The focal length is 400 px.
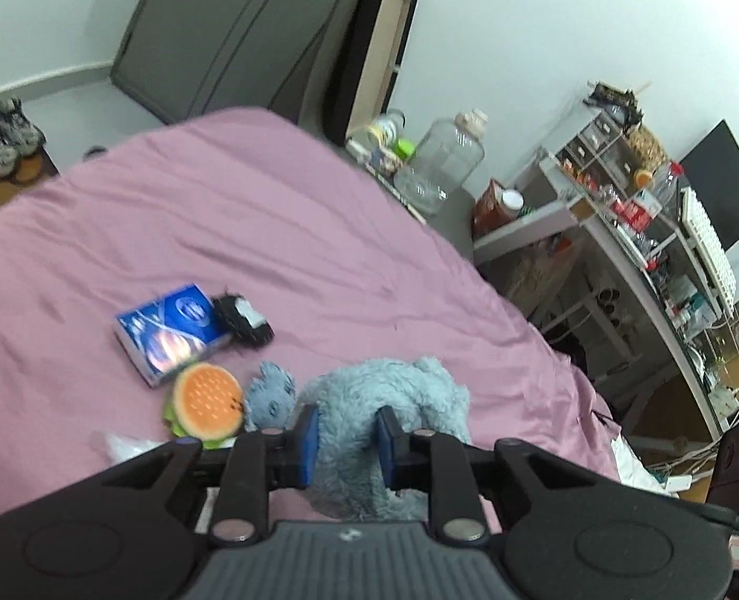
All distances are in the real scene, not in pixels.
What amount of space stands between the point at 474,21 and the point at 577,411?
954mm

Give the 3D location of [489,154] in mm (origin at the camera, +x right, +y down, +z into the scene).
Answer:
(337, -408, 1014)

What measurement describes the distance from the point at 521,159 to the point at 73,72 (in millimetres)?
1503

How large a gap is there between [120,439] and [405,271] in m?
0.394

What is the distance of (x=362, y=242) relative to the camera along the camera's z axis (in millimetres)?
483

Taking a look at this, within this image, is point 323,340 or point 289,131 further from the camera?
point 289,131

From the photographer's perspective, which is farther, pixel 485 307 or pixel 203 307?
pixel 485 307

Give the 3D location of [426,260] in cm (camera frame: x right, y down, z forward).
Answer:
(8.2, -5.7, 55.9)

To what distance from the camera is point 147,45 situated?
1.032 meters

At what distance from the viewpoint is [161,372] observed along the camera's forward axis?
0.223m

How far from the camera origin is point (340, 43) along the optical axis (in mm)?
615

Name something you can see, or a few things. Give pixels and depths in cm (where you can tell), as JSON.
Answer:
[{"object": "clear plastic bag", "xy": [127, 445]}, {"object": "fluffy grey-blue plush toy", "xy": [391, 392], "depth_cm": 15.5}, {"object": "burger plush", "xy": [206, 400], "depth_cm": 22.5}, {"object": "pink bed", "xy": [249, 244], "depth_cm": 36.3}, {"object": "large clear jar", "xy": [452, 160]}, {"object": "blue tissue pack", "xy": [169, 331], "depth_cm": 24.1}]

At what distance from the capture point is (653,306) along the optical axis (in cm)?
62.4

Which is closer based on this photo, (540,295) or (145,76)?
(540,295)

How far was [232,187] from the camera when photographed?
15.54 inches

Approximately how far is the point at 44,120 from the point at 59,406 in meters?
1.215

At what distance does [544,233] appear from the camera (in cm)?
67.1

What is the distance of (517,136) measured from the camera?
959mm
